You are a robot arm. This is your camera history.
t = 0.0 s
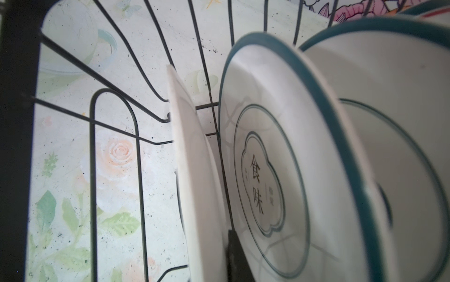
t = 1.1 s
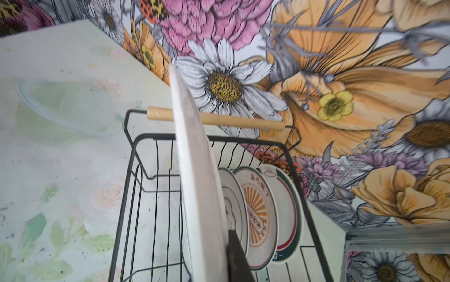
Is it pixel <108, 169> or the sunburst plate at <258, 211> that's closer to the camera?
the sunburst plate at <258, 211>
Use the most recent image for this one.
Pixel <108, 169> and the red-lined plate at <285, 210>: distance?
0.397 meters
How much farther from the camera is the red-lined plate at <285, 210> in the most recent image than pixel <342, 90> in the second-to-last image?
0.215 meters
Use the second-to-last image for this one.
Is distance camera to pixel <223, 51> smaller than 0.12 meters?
nope
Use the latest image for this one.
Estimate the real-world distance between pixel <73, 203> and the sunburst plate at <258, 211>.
0.374 meters
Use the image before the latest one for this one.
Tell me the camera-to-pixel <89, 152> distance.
0.231 meters
